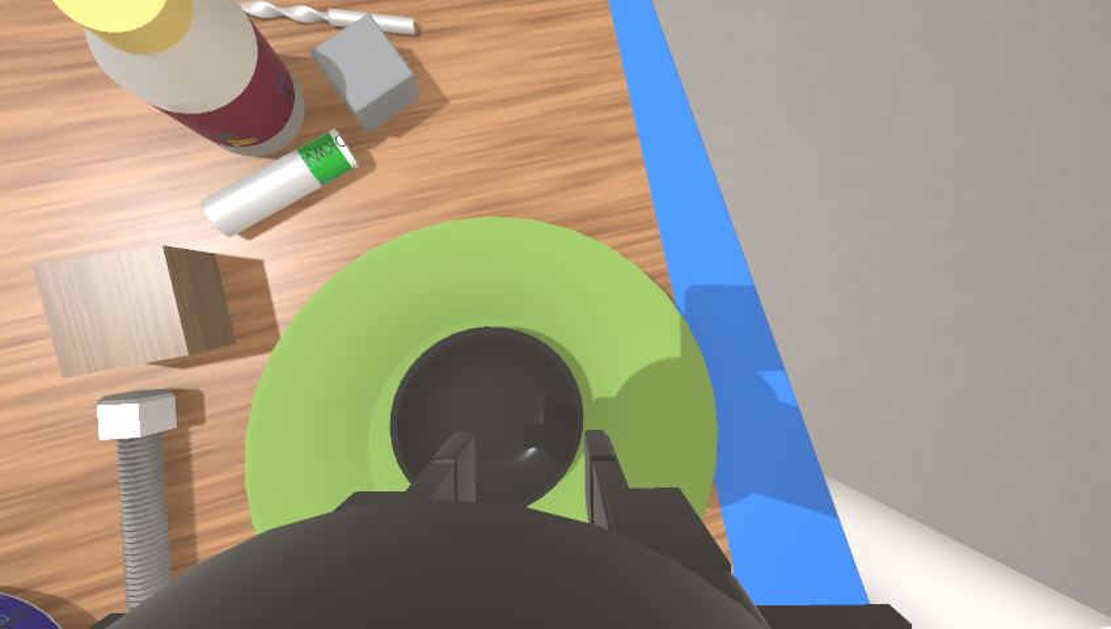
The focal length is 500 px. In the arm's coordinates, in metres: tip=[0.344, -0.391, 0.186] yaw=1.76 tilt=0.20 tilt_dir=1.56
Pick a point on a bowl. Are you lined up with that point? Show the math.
Bowl: pixel (494, 404)
Where the gripper would land: (504, 407)
Error right in the image ≈ -0.006 m
Error up in the image ≈ 0.002 m
Image right, in the arm's axes = (cos(yaw), sin(yaw)) = (cos(1.76), sin(1.76)) = (-0.188, 0.982)
Image up, in the arm's axes = (-sin(yaw), cos(yaw)) = (-0.982, -0.188)
Move = error right × image right + error up × image up = -0.006 × (-0.188, 0.982) + 0.002 × (-0.982, -0.188) = (-0.001, -0.006) m
Goal = tip + move = (0.344, -0.391) + (-0.001, -0.006) = (0.343, -0.397) m
Distance to move = √((-0.001)² + (-0.006)²) = 0.006 m
Lined up (within 0.02 m)? 0.006 < 0.02, so yes
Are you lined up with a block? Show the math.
Block: pixel (132, 307)
Where the gripper would land: (504, 407)
Error right in the image ≈ -0.140 m
Error up in the image ≈ 0.054 m
Image right, in the arm's axes = (cos(yaw), sin(yaw)) = (cos(1.76), sin(1.76)) = (-0.188, 0.982)
Image up, in the arm's axes = (-sin(yaw), cos(yaw)) = (-0.982, -0.188)
Move = error right × image right + error up × image up = -0.140 × (-0.188, 0.982) + 0.054 × (-0.982, -0.188) = (-0.027, -0.148) m
Goal = tip + move = (0.344, -0.391) + (-0.027, -0.148) = (0.317, -0.539) m
Distance to move = √((-0.027)² + (-0.148)²) = 0.150 m
Lined up (within 0.02 m)? 0.150 ≥ 0.02, so no
